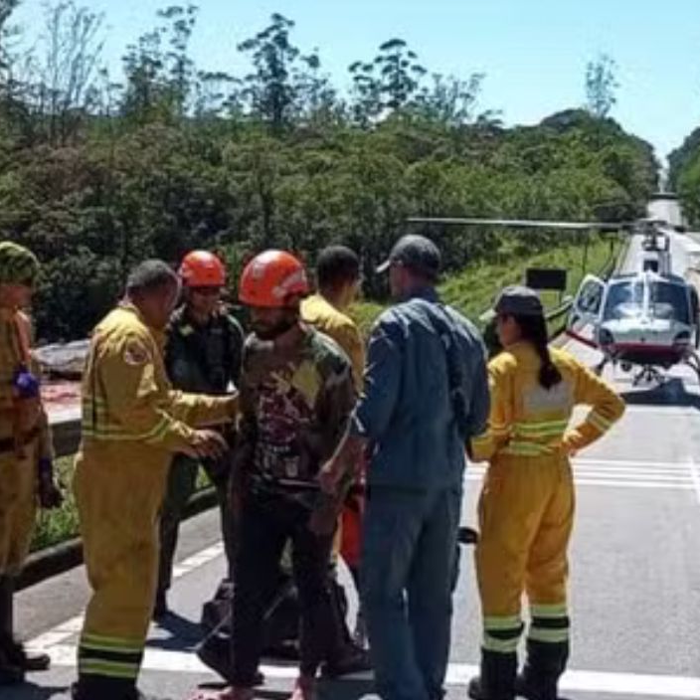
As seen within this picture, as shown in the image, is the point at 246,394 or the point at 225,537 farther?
the point at 225,537

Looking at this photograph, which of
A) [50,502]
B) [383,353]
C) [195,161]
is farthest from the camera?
[195,161]

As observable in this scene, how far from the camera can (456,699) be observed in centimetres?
731

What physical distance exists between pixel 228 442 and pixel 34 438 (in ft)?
3.70

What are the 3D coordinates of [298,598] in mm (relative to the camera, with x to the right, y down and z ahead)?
(-221, 1072, 7130)

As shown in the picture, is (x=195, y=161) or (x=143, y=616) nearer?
(x=143, y=616)

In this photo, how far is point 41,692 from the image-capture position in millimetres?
7325

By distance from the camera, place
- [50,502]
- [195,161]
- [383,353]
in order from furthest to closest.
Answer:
1. [195,161]
2. [50,502]
3. [383,353]

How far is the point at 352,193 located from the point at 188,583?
6778cm

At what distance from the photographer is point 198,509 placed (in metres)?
13.0

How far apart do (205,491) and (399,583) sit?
6862mm

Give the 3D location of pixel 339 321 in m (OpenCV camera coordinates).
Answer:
(-0.05, -0.14, 7.95)

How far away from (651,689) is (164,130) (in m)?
70.4

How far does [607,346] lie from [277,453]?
74.2 ft

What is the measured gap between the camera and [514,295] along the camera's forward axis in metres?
7.23

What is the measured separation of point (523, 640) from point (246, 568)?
2021mm

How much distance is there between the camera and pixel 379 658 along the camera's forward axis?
6585 mm

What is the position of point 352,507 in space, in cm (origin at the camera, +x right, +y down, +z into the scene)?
(1, 74, 774)

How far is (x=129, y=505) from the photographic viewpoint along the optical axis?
6.57 metres

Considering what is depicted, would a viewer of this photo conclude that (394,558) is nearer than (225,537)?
Yes

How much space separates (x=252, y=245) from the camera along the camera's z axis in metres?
71.4

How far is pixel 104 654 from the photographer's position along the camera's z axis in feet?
21.5

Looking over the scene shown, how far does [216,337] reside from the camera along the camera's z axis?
351 inches
